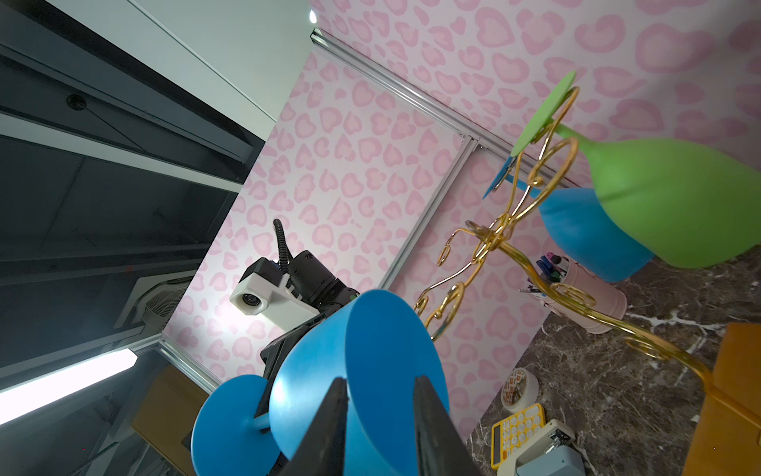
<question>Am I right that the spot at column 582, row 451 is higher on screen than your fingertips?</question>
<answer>No.</answer>
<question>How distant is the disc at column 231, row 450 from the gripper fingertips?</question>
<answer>About 17.8 centimetres straight-line.</answer>
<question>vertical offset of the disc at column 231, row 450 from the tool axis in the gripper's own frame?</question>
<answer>The gripper should go 13.2 centimetres down.</answer>
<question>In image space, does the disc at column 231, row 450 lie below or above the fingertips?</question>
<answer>The disc at column 231, row 450 appears below the fingertips in the image.</answer>
